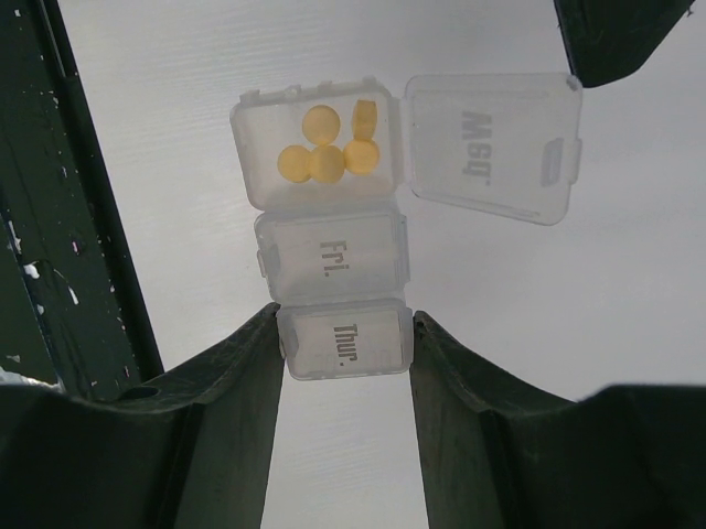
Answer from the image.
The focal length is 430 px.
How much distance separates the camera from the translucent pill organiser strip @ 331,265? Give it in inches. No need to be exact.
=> Roughly 5 in.
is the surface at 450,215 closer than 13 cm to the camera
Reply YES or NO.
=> NO.
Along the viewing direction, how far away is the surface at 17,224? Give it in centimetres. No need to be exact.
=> Roughly 31 cm.
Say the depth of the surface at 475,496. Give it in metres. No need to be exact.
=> Roughly 0.07 m.
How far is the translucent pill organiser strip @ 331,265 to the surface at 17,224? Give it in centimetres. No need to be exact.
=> Roughly 31 cm.
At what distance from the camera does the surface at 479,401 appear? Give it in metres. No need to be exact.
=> Roughly 0.07 m.
